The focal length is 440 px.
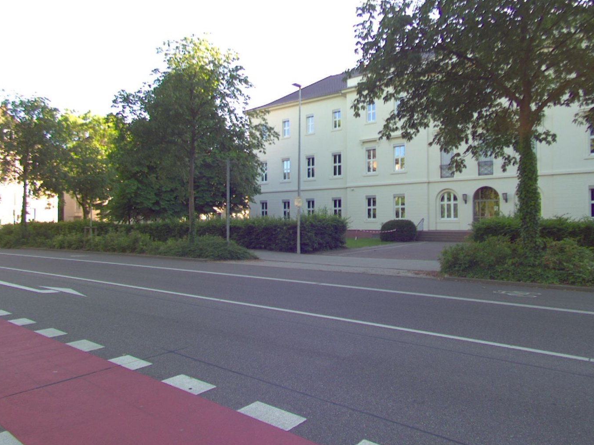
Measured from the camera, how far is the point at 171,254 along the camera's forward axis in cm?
1970

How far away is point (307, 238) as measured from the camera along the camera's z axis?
2247 centimetres

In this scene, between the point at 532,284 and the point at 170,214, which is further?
the point at 170,214

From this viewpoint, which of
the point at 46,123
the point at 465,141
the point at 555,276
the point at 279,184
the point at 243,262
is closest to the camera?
the point at 555,276

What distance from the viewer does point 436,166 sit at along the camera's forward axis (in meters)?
34.2

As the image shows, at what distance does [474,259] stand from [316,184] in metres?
29.8

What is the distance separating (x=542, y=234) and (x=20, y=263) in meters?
18.1

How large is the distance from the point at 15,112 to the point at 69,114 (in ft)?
63.7

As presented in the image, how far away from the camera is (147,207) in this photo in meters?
31.7

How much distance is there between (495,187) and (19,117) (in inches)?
1318

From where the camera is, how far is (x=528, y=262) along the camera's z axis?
1172 centimetres

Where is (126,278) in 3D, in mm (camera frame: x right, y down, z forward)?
(-4624, 1488, 11826)

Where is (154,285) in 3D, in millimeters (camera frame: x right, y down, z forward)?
(-3407, 1454, 10444)

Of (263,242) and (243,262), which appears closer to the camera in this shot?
(243,262)

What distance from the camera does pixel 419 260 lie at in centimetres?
1913

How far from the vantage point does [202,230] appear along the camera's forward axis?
88.4 feet

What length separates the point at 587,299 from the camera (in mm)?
8866

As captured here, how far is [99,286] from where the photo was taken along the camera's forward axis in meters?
10.1

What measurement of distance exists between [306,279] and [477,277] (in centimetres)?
456

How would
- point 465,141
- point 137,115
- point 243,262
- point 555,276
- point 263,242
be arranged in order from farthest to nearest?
point 263,242
point 137,115
point 243,262
point 465,141
point 555,276

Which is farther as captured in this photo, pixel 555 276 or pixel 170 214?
pixel 170 214

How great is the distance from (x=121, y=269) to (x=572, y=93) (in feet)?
45.3

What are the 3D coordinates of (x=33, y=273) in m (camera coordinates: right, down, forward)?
(-7.79, 1.48, 12.81)
